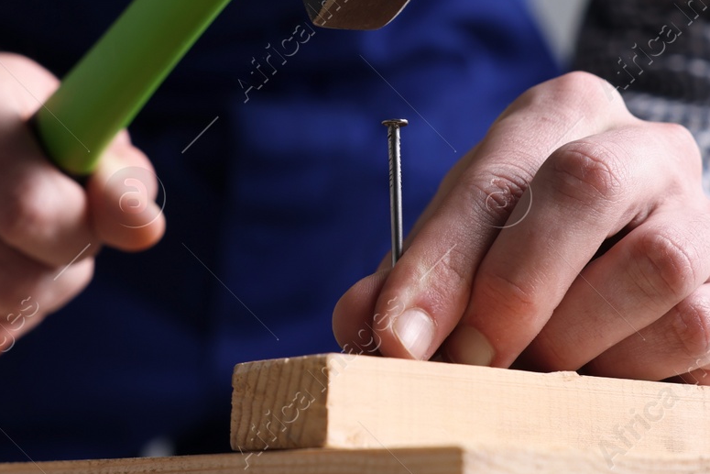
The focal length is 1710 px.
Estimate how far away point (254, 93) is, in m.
0.732
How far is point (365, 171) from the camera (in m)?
0.740
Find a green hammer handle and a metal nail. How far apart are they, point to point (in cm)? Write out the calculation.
Green hammer handle: pixel (85, 115), depth ~ 53.7 cm
Metal nail: pixel (396, 192), depth ~ 47.5 cm
Offset in the image plane ~ 9.7 cm
Depth offset = 53.7 - 47.5 = 6.2 cm
Distance = sqrt(offset in the image plane**2 + depth offset**2) = sqrt(9.7**2 + 6.2**2) = 11.5 cm
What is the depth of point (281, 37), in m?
0.728
